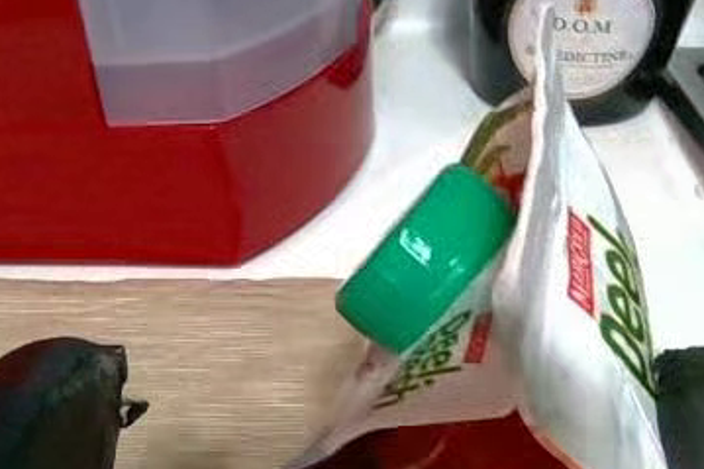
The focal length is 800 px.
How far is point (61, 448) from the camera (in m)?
0.08
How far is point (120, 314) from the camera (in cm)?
24.8
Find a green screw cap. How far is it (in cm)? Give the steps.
Pixel: (459, 222)
Endpoints: (364, 335), (491, 186)
Apparent size = sqrt((491 - 364)^2 + (335 - 186)^2) = 196 px
Real size: about 2.9 cm
Depth = focal length * real size / apparent size = 800 * 2.9 / 196 = 11.8 cm
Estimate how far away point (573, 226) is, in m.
0.11
